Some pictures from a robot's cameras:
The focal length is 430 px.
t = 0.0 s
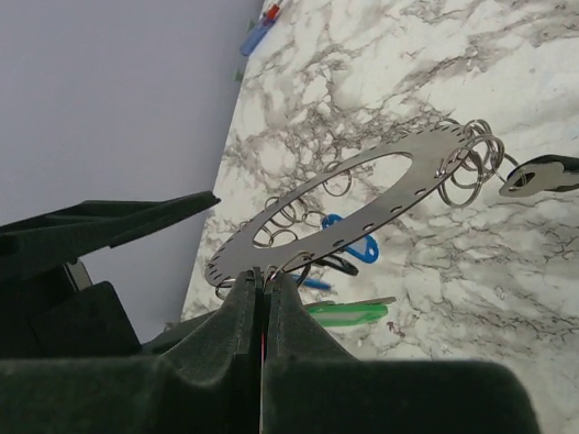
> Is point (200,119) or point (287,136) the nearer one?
point (287,136)
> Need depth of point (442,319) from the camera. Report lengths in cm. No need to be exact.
~37 cm
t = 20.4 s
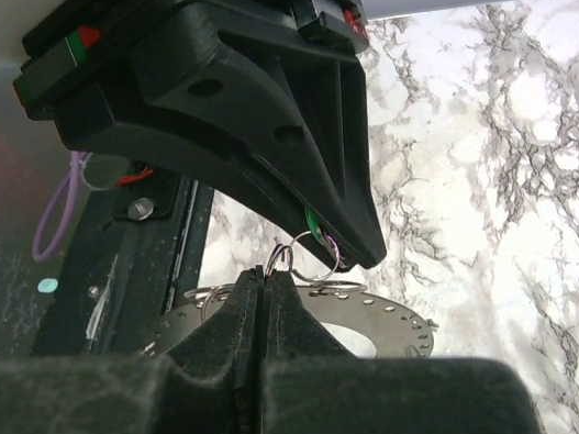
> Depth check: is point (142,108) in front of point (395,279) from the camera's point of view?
yes
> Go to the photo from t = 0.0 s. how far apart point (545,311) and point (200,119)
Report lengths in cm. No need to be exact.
~72 cm
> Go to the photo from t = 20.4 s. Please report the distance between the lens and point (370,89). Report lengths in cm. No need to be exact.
~53 cm
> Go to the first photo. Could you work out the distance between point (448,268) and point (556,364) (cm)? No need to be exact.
~11 cm
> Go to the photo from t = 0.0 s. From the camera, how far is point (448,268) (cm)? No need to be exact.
~37 cm
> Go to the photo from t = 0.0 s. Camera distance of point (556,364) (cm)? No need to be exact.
~29 cm
